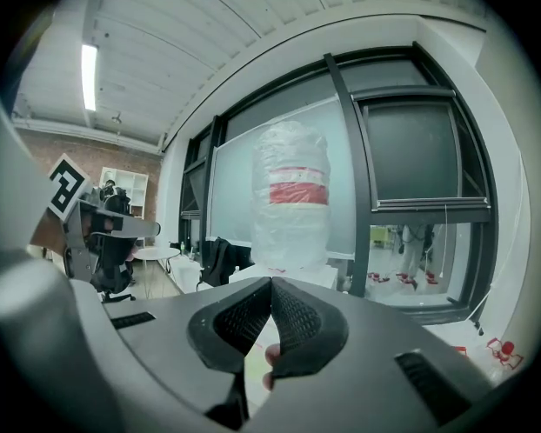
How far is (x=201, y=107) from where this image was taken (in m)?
1.445

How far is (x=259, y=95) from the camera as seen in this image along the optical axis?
1268 mm

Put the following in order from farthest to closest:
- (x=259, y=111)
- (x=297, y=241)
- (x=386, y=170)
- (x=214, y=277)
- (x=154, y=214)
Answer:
(x=154, y=214), (x=259, y=111), (x=214, y=277), (x=386, y=170), (x=297, y=241)

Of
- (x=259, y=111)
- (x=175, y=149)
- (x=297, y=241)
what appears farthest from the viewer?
(x=175, y=149)

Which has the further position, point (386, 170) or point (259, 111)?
point (259, 111)

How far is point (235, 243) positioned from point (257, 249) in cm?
101.7

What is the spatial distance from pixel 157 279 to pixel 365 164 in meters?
2.933

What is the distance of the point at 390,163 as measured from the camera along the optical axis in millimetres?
609

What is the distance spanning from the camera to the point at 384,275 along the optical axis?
2.091 feet

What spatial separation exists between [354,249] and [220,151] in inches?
72.81

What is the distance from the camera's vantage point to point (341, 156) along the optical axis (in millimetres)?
775

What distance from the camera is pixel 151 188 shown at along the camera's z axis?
2436 mm

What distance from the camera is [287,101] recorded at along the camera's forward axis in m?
1.094

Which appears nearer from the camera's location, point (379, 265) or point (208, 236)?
point (379, 265)

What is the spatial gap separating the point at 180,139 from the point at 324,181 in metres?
2.908

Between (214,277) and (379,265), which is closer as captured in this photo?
(379,265)

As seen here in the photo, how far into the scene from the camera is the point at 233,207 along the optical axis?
138.3 cm

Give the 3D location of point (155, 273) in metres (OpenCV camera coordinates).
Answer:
(-2.098, 1.049, 1.848)

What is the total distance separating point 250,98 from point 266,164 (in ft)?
5.543

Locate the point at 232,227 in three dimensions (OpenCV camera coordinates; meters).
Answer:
(-0.406, 0.117, 1.380)

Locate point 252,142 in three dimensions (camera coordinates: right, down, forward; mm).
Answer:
(-189, -782, 1264)

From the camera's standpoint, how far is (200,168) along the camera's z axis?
1859mm

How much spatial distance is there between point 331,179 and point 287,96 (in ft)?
3.557
